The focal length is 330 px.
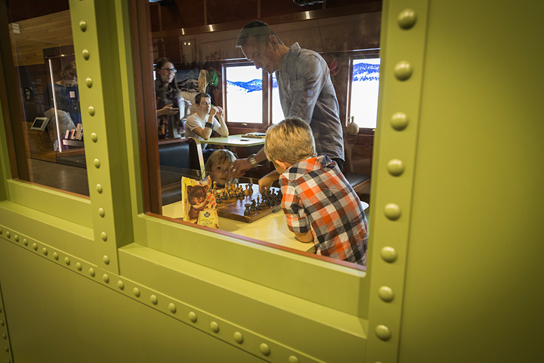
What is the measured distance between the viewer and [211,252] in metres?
0.94

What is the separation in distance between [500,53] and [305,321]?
2.02 feet

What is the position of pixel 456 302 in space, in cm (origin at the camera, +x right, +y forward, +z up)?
(32, 56, -21)

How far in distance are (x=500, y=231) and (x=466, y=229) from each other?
0.15 ft

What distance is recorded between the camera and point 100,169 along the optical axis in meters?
1.05

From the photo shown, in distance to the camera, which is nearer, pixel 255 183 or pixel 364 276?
pixel 364 276

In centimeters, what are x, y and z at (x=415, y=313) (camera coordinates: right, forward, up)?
(26, 61, -24)

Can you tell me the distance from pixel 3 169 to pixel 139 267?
116cm

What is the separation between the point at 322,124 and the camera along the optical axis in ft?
2.63

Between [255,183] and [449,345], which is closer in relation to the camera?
[449,345]

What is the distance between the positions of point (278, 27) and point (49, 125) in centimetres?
126

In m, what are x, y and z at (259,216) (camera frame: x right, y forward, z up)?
(-0.05, 1.26, -0.14)

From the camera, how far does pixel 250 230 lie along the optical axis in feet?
3.58

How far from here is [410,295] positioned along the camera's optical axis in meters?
0.61

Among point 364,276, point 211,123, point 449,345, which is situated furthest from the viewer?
point 211,123

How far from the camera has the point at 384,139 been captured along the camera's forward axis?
1.90 feet

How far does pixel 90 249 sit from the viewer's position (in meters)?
1.17

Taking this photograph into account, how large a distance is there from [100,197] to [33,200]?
66 cm

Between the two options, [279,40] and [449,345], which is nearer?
[449,345]

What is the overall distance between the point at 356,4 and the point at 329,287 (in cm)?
62

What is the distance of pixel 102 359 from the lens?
1256mm

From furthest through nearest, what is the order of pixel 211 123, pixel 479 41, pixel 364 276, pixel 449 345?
pixel 211 123 → pixel 364 276 → pixel 449 345 → pixel 479 41

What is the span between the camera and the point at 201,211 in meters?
1.19
